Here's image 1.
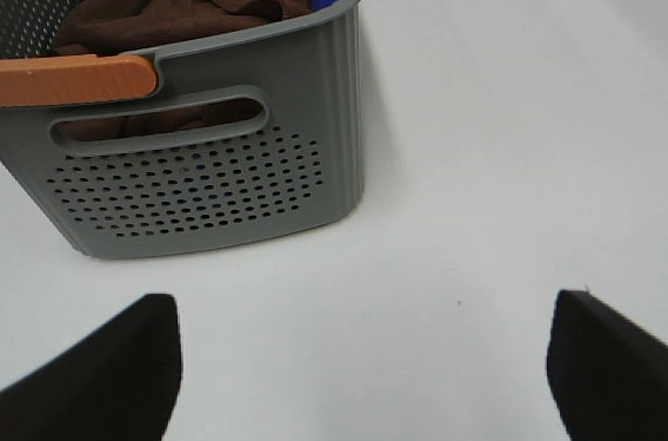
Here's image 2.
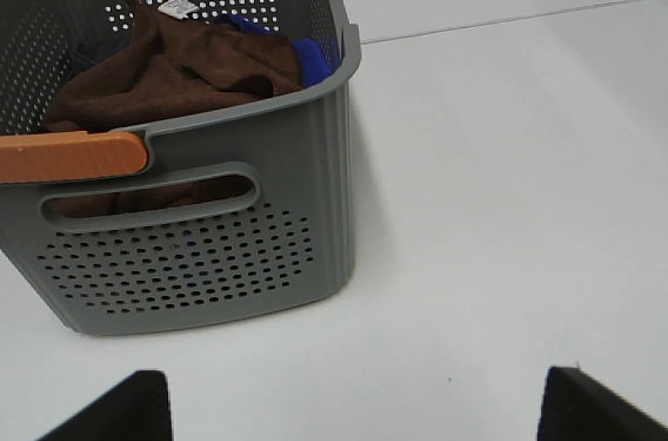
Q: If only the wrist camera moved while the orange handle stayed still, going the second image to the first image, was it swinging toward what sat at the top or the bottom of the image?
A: the bottom
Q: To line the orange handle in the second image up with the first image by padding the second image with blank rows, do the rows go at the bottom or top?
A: bottom
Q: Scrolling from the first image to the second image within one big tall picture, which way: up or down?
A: up
